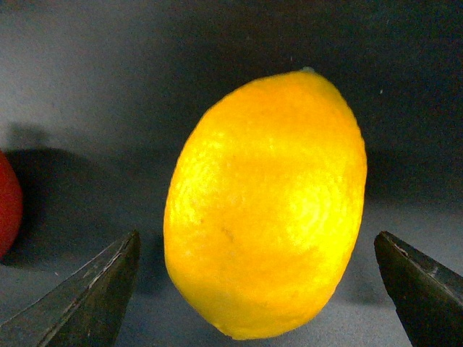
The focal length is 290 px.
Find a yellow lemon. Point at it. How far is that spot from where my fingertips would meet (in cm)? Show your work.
Where the fingertips would meet: pixel (254, 241), depth ~ 10.0 cm
Yellow lemon: pixel (264, 205), depth ~ 7.0 cm
Ahead = object depth - fingertip depth = 7.0 - 10.0 = -3.0 cm
Right of the fingertips ~ 0.0 cm
Down from the fingertips ~ -1.6 cm
Distance = sqrt(ahead**2 + right**2 + down**2) = sqrt((-3.0)**2 + 0.0**2 + (-1.6)**2) = 3.4 cm
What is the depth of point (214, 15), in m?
0.138
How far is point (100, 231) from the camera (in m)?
0.136
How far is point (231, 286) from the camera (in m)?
0.072
